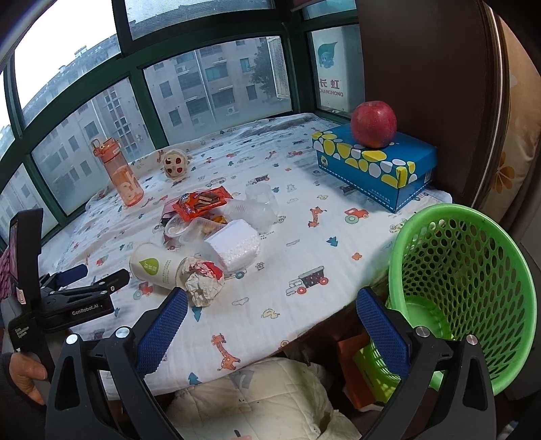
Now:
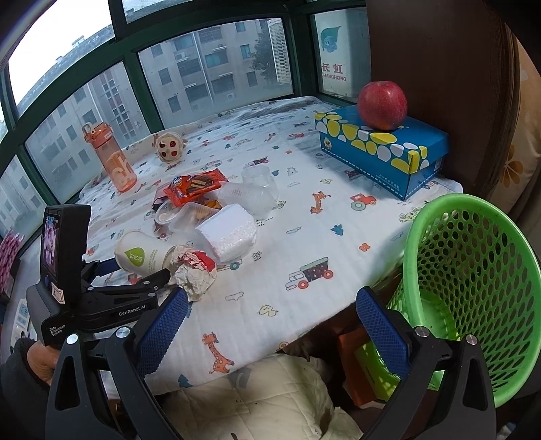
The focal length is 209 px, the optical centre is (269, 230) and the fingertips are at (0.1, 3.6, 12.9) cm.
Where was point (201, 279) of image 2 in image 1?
[210, 285]
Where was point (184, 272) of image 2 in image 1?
[195, 280]
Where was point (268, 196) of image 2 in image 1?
[269, 212]
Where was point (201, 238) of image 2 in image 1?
[210, 250]
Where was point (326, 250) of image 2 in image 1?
[322, 259]
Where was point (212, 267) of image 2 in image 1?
[220, 276]
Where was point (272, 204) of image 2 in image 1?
[273, 219]
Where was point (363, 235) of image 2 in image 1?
[355, 245]
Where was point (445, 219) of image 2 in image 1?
[433, 228]
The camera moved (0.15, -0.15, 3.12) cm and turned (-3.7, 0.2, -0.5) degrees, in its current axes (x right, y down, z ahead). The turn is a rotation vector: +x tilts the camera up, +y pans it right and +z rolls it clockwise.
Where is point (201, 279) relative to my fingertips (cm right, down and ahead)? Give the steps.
In image 1: (210, 285)
Lens distortion: small
Without the rotation = (210, 285) rotated by (3.7, -0.2, 0.5) degrees = (210, 270)
Disparity in x = 210 − 201 = 9 px, too small to triangulate
Estimated depth ≈ 21.0 cm
Right of the camera ≈ -7.3 cm
Down from the camera ≈ 5.2 cm
From the fingertips = (right, down, depth) − fingertips = (-7.3, 5.2, 21.0) − (0.1, 3.6, 12.9) = (-7.4, 1.6, 8.1) cm
Between the fingers? no
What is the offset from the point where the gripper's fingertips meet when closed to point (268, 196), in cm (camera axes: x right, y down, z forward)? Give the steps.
In image 1: (269, 212)
Lens distortion: small
Without the rotation = (269, 212) rotated by (3.7, -0.2, 0.5) degrees = (268, 198)
Disparity in y = 198 − 196 = 2 px, too small to triangulate
Estimated depth ≈ 28.8 cm
Right of the camera = (x − centre x) × depth / focal length = (268 − 269) × 28.8 / 209 = -0.1 cm
Down from the camera = (y − centre y) × depth / focal length = (196 − 230) × 28.8 / 209 = -4.7 cm
From the fingertips = (right, down, depth) − fingertips = (-0.1, -4.7, 28.8) − (0.1, 3.6, 12.9) = (-0.2, -8.3, 15.9) cm
Between the fingers? no
